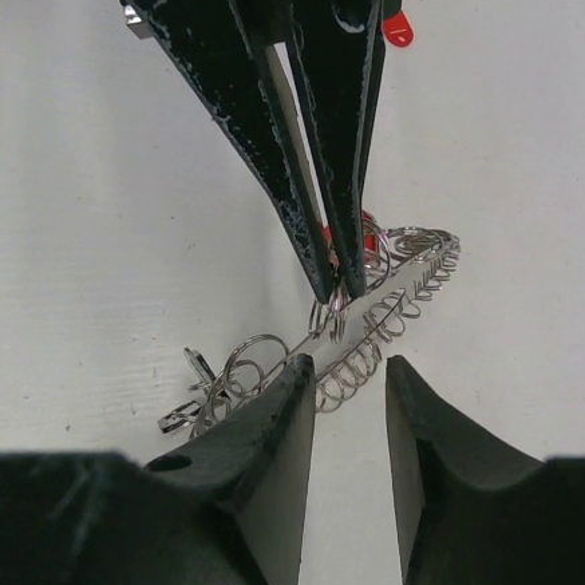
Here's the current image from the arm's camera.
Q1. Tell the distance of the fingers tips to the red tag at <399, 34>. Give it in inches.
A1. 12.2 inches

